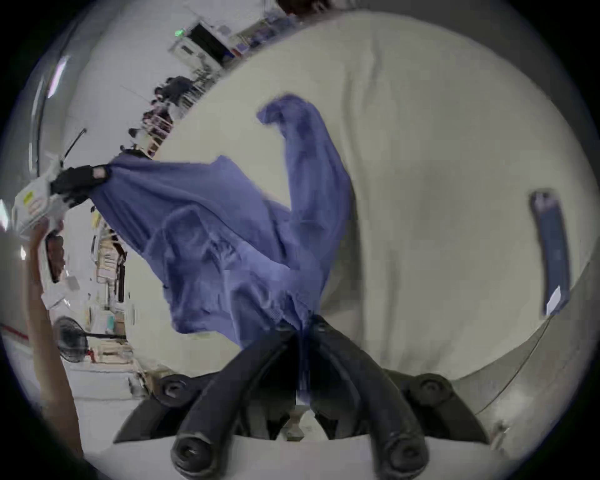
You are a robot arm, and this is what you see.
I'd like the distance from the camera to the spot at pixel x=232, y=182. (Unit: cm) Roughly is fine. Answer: ~30cm
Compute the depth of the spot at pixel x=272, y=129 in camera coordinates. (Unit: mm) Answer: ~310mm
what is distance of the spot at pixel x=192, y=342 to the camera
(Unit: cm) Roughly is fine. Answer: ~29cm
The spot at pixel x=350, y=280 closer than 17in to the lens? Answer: Yes
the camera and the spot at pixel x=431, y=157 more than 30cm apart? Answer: No
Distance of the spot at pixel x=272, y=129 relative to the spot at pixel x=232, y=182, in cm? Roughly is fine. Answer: ~13cm
